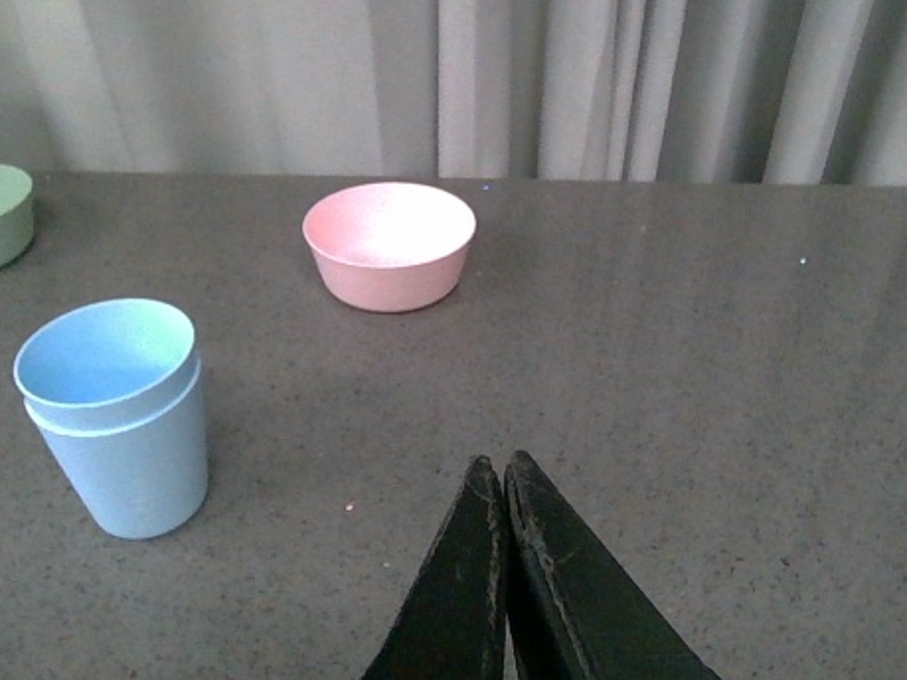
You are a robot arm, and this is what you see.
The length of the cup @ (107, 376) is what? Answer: I'd say 113 mm.
